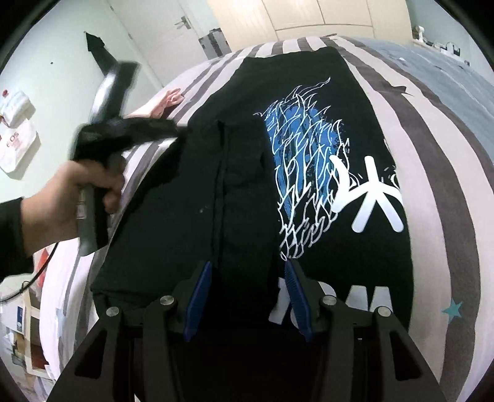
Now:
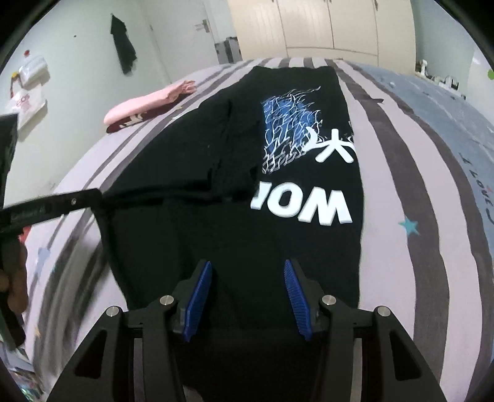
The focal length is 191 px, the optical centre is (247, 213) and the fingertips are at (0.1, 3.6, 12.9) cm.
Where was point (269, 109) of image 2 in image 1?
[274, 125]
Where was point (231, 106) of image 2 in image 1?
[223, 131]
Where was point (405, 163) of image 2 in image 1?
[455, 202]
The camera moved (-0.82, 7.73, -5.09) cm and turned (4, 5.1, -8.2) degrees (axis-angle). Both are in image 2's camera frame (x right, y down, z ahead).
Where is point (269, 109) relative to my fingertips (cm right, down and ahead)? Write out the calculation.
In image 1: (274, 125)
Lens distortion: too large to triangulate
Depth ≈ 25.7 cm
Right of the camera ≈ 3.4 cm
Down from the camera ≈ -15.7 cm
From the fingertips = (right, down, depth) − fingertips = (3.4, -15.7, 25.7) − (0.1, 3.6, 12.9) = (3.3, -19.3, 12.8) cm
Would the fingertips close on that exact spot? no
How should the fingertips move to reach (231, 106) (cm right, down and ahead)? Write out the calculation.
In image 1: (223, 131)
Lens distortion: too large to triangulate
Depth ≈ 26.2 cm
Right of the camera ≈ -2.5 cm
Down from the camera ≈ -16.6 cm
From the fingertips = (right, down, depth) − fingertips = (-2.5, -16.6, 26.2) − (0.1, 3.6, 12.9) = (-2.6, -20.2, 13.3) cm
Would the fingertips close on that exact spot? no
